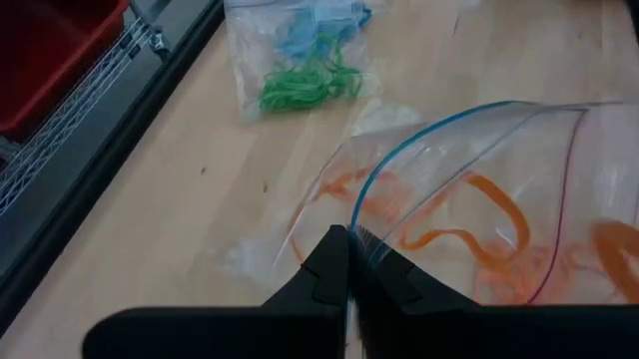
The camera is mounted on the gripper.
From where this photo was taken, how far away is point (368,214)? 31.0 cm
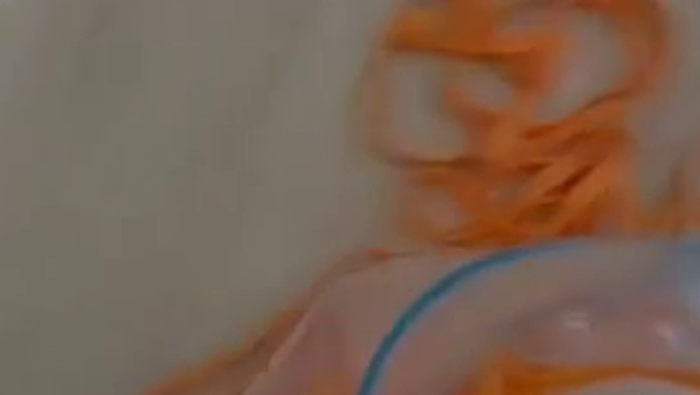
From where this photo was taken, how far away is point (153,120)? 24.7 cm
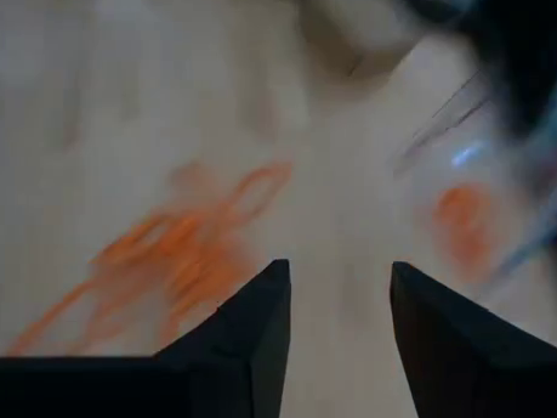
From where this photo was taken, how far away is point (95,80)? 36.1 cm
